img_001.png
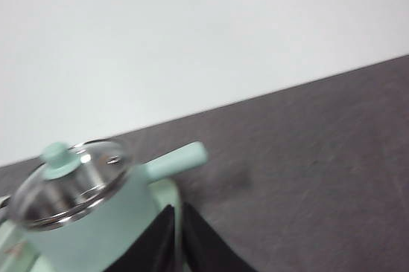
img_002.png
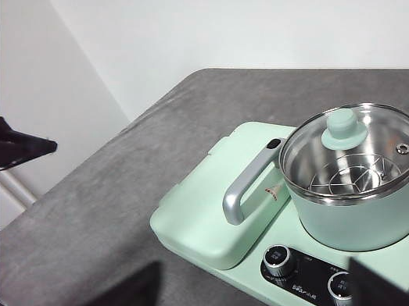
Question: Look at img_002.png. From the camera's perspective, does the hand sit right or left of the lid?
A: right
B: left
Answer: B

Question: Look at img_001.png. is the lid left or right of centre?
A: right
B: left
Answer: B

